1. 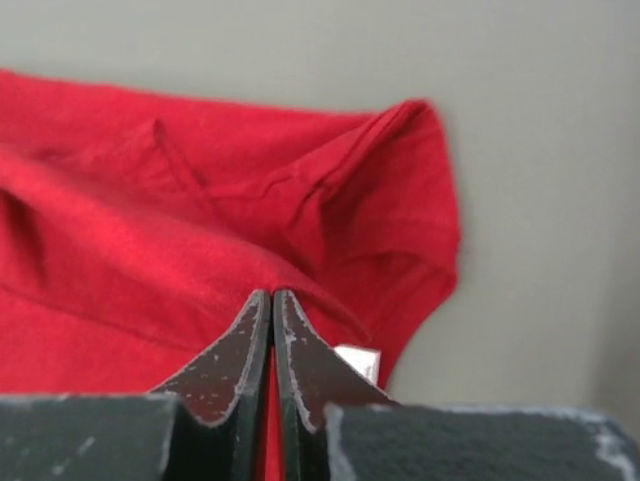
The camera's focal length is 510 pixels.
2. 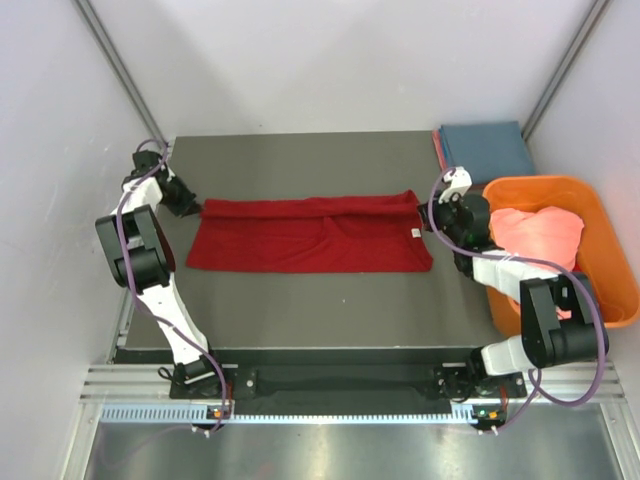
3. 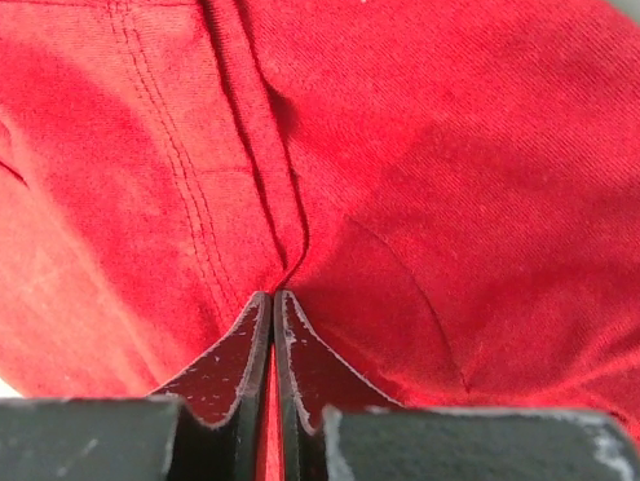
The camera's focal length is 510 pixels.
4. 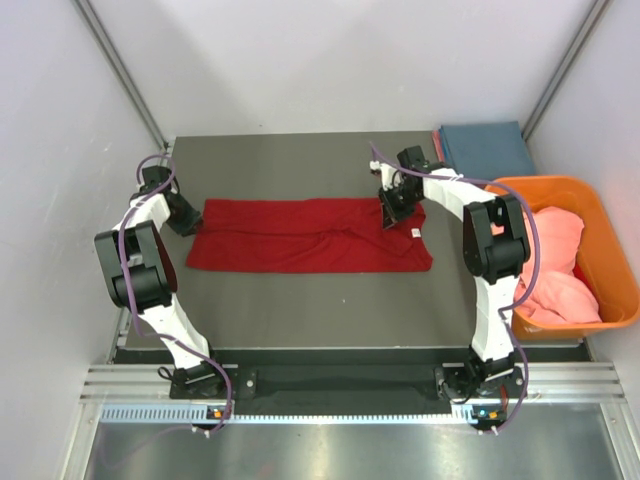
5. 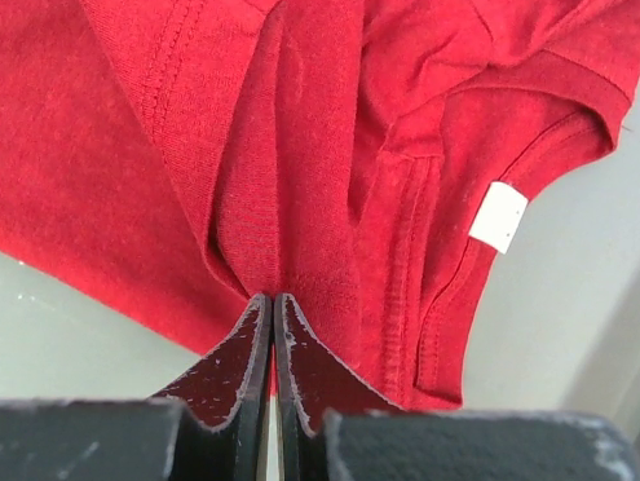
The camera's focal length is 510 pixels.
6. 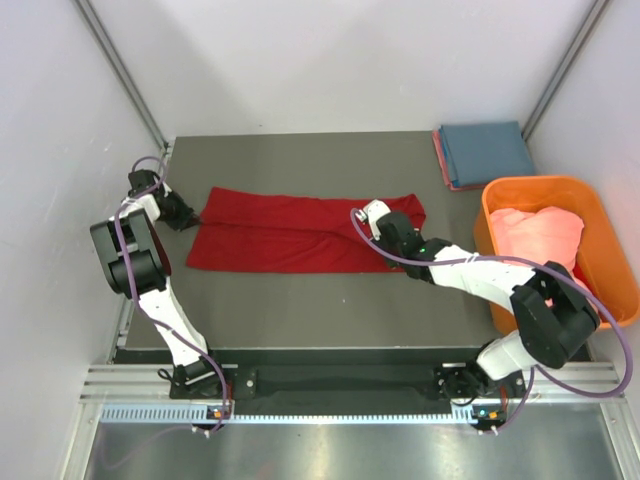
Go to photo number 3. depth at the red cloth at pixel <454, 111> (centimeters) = 11.7
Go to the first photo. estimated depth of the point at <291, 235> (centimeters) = 25.7
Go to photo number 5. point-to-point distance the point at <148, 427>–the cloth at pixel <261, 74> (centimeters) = 14.7
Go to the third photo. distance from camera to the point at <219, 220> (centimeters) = 14.5
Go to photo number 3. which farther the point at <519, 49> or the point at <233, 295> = point at <233, 295>
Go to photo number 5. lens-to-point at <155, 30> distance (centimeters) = 15.0
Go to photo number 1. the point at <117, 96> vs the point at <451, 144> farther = point at <117, 96>
